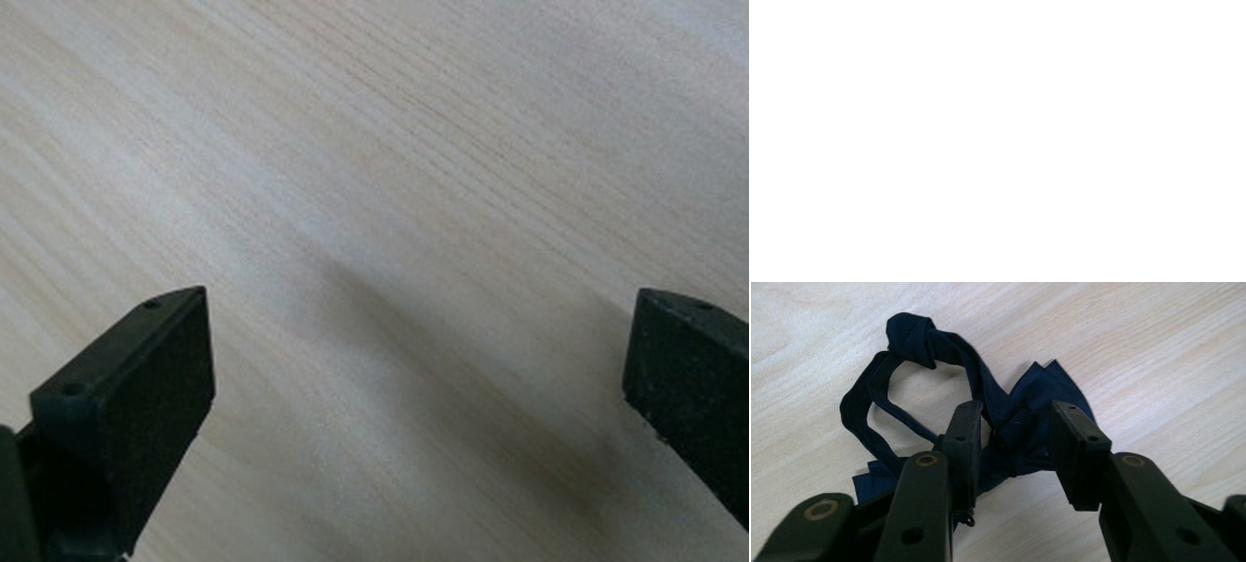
Measured from the camera, is the point at [1078, 428] farther than the point at [877, 350]?
Answer:
No
distance from camera to the point at [1117, 348], in cm? Roughly is fine. Leave out the unit.
Answer:
13
What distance is the point at [789, 346] from the camera at, in cm? Roughly is fine. Leave out the unit.
Answer:
11
Camera-to-point at [996, 328] range, in cm? Roughly is fine. Leave out the unit.
Answer:
12
Depth estimate for the point at [1181, 386], please. Give it in cm. Roughly is fine. Leave out the unit.
Answer:
13
What's the depth to the point at [1190, 397], in cm? Roughly is fine. Leave out the unit.
Answer:
14
